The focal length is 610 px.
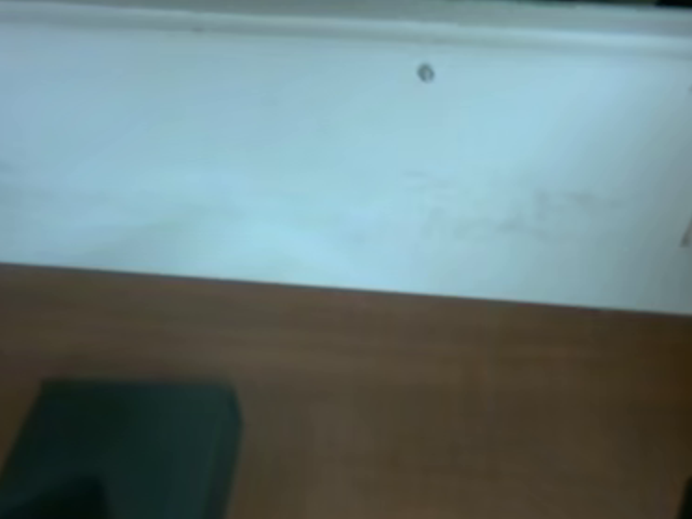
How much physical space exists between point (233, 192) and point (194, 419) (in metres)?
0.290

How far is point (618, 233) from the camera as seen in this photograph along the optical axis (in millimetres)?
733

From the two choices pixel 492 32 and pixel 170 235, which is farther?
pixel 170 235

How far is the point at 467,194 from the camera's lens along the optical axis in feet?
2.372

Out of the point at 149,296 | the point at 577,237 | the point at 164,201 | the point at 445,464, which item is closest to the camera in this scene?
the point at 445,464

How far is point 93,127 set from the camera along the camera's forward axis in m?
0.731

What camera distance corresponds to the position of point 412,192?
2.403 ft

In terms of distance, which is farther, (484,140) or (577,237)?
(577,237)

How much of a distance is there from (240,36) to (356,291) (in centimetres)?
38.0

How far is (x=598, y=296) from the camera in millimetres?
814

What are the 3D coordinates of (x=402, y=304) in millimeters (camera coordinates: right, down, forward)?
(81, 63, 843)

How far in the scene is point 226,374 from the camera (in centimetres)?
76.3

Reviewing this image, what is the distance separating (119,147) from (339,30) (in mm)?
315

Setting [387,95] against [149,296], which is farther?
[149,296]

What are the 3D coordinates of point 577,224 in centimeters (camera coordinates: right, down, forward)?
(28.8, -4.4, 73.0)

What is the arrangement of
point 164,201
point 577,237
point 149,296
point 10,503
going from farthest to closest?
point 149,296 → point 164,201 → point 577,237 → point 10,503

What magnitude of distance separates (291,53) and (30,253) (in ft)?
1.725

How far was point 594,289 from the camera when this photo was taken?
80.6 centimetres

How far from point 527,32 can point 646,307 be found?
1.478ft

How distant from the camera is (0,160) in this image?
790 mm

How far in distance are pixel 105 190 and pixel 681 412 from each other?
775 mm

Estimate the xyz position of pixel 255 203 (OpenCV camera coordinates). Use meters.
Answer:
(-0.112, -0.070, 0.780)

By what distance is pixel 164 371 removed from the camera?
769mm
